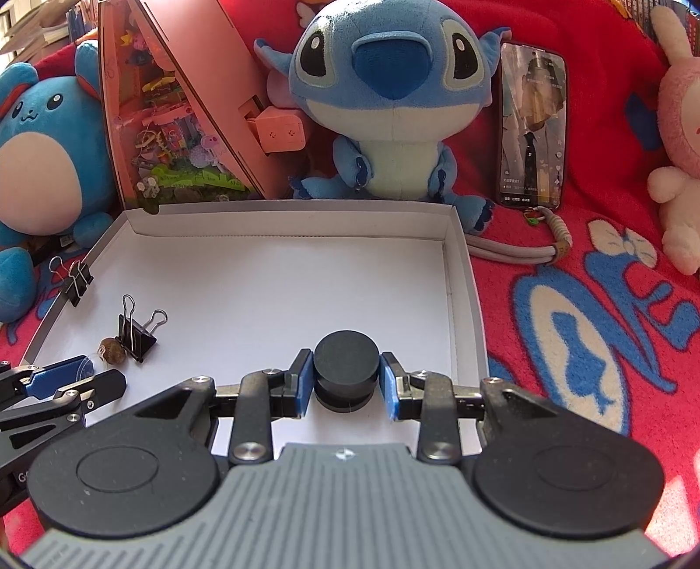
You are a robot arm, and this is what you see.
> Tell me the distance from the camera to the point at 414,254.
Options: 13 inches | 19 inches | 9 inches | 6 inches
9 inches
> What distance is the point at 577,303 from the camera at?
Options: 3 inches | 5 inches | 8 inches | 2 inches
8 inches
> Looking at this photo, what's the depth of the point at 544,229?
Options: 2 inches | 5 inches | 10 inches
10 inches
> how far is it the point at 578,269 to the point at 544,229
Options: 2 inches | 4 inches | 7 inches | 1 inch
2 inches
